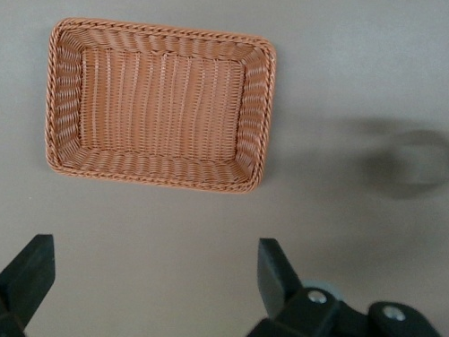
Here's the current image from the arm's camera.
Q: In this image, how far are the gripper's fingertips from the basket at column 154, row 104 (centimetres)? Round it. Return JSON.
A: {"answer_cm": 44}
